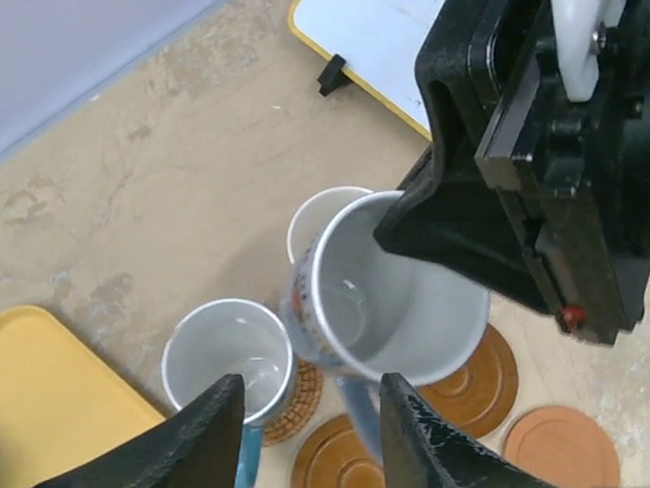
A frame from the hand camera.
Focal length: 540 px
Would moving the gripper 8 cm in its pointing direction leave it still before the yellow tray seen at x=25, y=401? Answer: Yes.
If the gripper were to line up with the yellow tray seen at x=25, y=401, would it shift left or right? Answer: left
